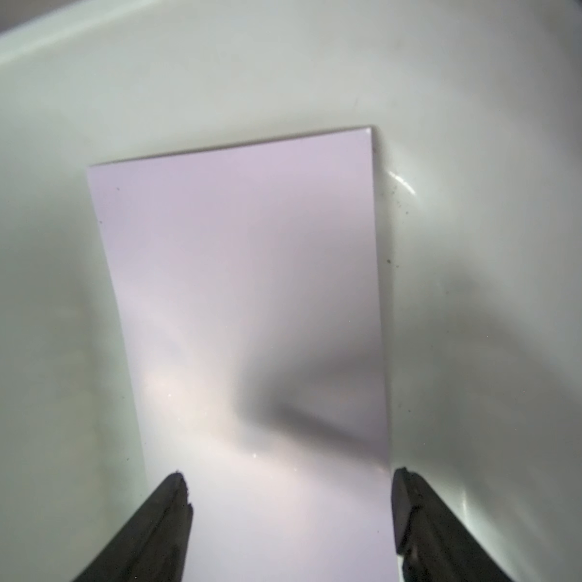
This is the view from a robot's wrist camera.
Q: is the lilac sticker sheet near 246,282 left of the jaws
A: Yes.
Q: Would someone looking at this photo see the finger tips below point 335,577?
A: No.
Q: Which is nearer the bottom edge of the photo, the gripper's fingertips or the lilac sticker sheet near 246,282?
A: The gripper's fingertips.
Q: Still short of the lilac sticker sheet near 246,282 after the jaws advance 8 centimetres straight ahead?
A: No.
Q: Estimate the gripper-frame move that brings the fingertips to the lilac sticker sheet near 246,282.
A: 1.6 centimetres to the left, then 4.2 centimetres up, then 4.1 centimetres forward.
